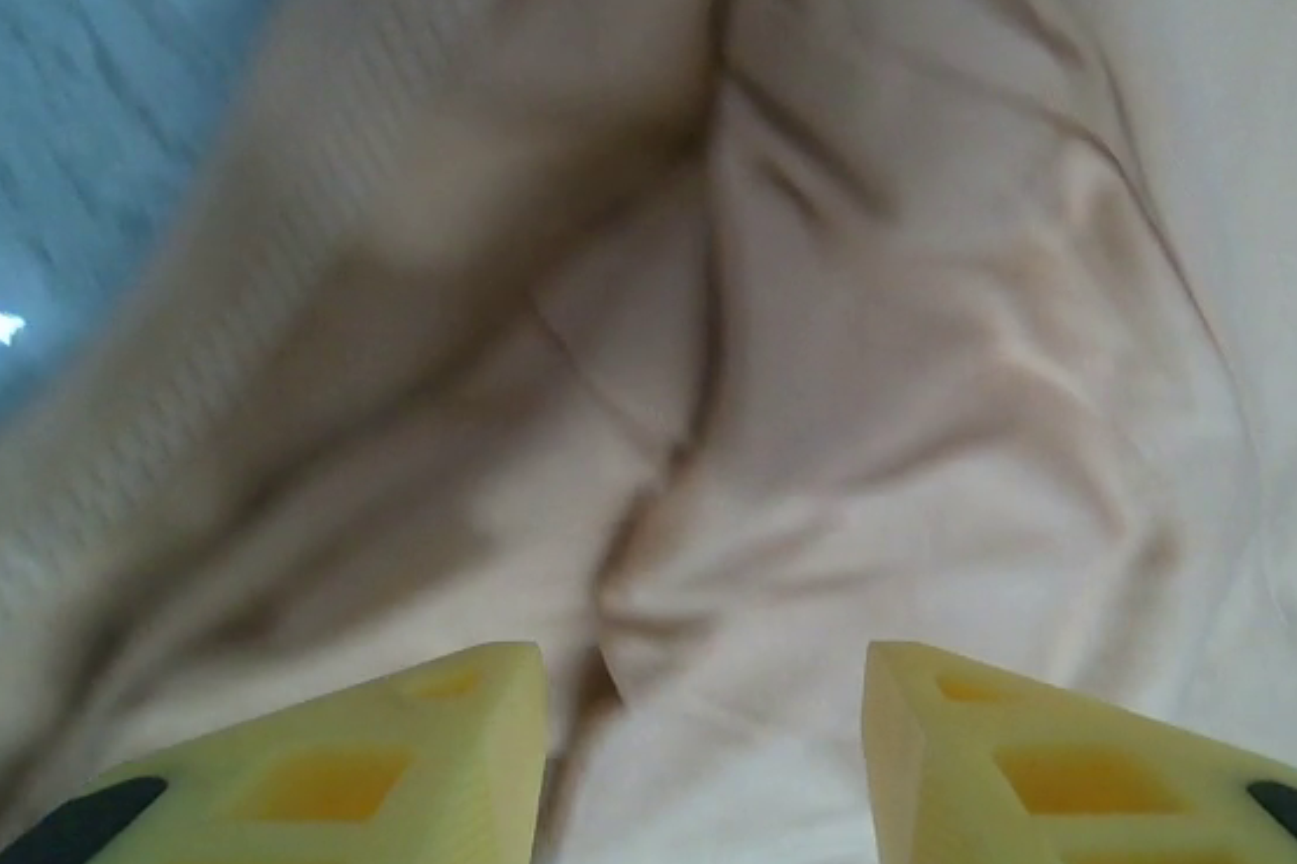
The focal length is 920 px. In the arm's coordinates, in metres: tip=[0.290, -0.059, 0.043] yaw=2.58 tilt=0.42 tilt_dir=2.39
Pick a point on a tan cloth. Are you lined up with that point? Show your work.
Tan cloth: at (769, 230)
Going straight down, the gripper lands at: (604, 509)
Gap right in the image: about 0.022 m
Gap up in the image: about 0.035 m
Image right, in the arm's axes = (cos(yaw), sin(yaw)) = (cos(2.58), sin(2.58)) = (-0.846, 0.533)
Image up, in the arm's axes = (-sin(yaw), cos(yaw)) = (-0.533, -0.846)
Move = gap right * image right + gap up * image up = 0.022 * (-0.846, 0.533) + 0.035 * (-0.533, -0.846) = (-0.037, -0.018) m
Goal = tip + move = (0.290, -0.059) + (-0.037, -0.018) = (0.253, -0.077) m
Length of the move = sqrt((-0.037)^2 + (-0.018)^2) = 0.041 m
Lined up (within 0.02 m)? 0.041 >= 0.02, so no
